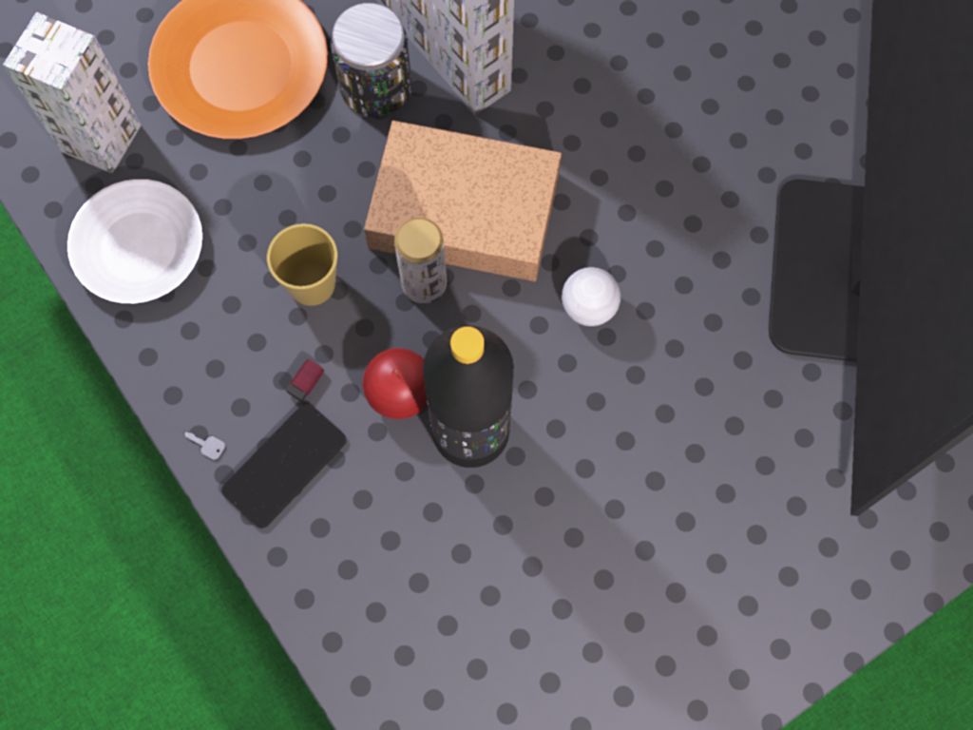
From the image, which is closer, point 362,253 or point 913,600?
point 913,600

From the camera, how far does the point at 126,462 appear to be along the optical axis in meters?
2.14

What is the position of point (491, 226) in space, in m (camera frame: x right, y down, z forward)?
(0.006, -0.158, 1.514)

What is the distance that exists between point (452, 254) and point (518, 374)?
0.520 feet

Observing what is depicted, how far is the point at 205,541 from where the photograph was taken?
2.10 m

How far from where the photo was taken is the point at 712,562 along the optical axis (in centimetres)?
145.5

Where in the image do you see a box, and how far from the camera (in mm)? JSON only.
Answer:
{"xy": [73, 91], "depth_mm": 1429}

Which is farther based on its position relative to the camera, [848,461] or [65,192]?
[65,192]

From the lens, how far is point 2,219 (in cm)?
227.3

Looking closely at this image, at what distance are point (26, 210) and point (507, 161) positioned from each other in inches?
22.77

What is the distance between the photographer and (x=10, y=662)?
204.8 centimetres

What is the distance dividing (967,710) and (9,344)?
1641 millimetres

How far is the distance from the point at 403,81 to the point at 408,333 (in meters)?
0.30

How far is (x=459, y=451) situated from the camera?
142.2 centimetres

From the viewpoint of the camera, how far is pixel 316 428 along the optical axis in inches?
58.75

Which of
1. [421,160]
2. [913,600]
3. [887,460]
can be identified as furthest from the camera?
[421,160]

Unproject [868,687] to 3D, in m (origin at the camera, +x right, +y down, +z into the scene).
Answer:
(0.587, 0.496, 2.038)

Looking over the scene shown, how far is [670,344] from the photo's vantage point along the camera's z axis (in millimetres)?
1531

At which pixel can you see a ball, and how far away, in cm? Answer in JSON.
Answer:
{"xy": [591, 297], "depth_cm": 148.0}
